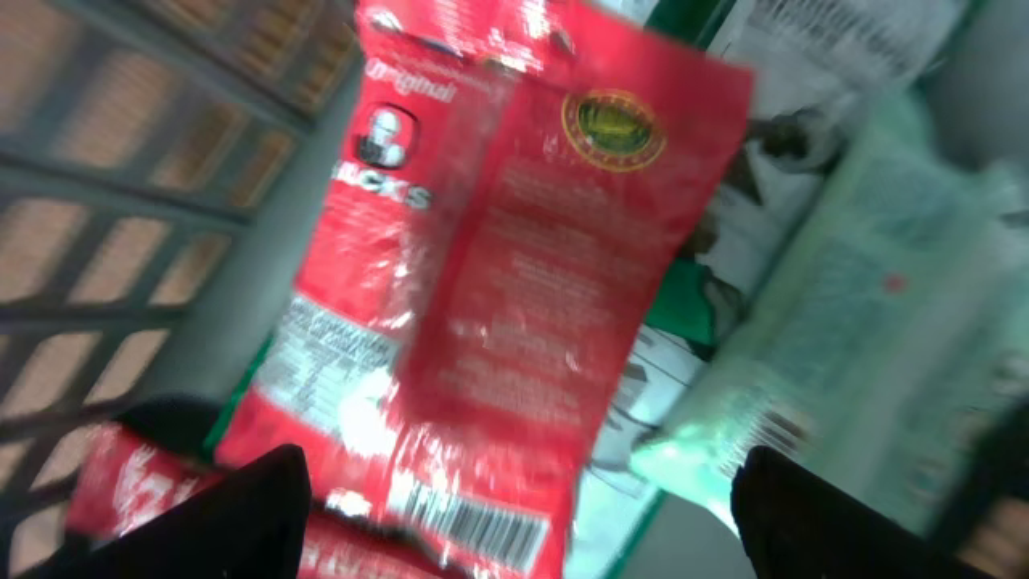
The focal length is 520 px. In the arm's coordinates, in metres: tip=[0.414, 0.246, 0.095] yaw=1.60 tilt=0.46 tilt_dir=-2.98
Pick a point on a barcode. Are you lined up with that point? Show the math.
Barcode: at (468, 518)
Spot straight below the gripper: (524, 421)
Gap right in the picture ~ -0.014 m
Gap up in the picture ~ -0.027 m
Picture right, in the arm's axes = (cos(yaw), sin(yaw)) = (cos(1.60), sin(1.60)) = (-0.029, 1.000)
Picture up, in the arm's axes = (-sin(yaw), cos(yaw)) = (-1.000, -0.029)
Move = gap right * picture right + gap up * picture up = -0.014 * (-0.029, 1.000) + (-0.027) * (-1.000, -0.029) = (0.027, -0.013) m
Goal = tip + move = (0.414, 0.246) + (0.027, -0.013) = (0.441, 0.233) m
Length of the move = sqrt(0.027**2 + (-0.013)**2) = 0.030 m
Lined up (within 0.02 m)? 0.030 >= 0.02, so no
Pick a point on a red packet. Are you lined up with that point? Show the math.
Red packet: at (500, 274)
Spot straight below the gripper: (524, 421)
Gap right in the picture ~ -0.006 m
Gap up in the picture ~ 0.038 m
Picture right, in the arm's axes = (cos(yaw), sin(yaw)) = (cos(1.60), sin(1.60)) = (-0.029, 1.000)
Picture up, in the arm's axes = (-sin(yaw), cos(yaw)) = (-1.000, -0.029)
Move = gap right * picture right + gap up * picture up = -0.006 * (-0.029, 1.000) + 0.038 * (-1.000, -0.029) = (-0.038, -0.007) m
Goal = tip + move = (0.414, 0.246) + (-0.038, -0.007) = (0.376, 0.239) m
Length of the move = sqrt((-0.038)**2 + (-0.007)**2) = 0.039 m
Lined up (within 0.02 m)? 0.039 >= 0.02, so no
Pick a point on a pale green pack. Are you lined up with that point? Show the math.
Pale green pack: at (869, 274)
Spot straight below the gripper: (524, 421)
Gap right in the picture ~ 0.093 m
Gap up in the picture ~ 0.039 m
Picture right, in the arm's axes = (cos(yaw), sin(yaw)) = (cos(1.60), sin(1.60)) = (-0.029, 1.000)
Picture up, in the arm's axes = (-sin(yaw), cos(yaw)) = (-1.000, -0.029)
Move = gap right * picture right + gap up * picture up = 0.093 * (-0.029, 1.000) + 0.039 * (-1.000, -0.029) = (-0.042, 0.092) m
Goal = tip + move = (0.414, 0.246) + (-0.042, 0.092) = (0.372, 0.338) m
Length of the move = sqrt((-0.042)**2 + 0.092**2) = 0.101 m
Lined up (within 0.02 m)? 0.101 >= 0.02, so no
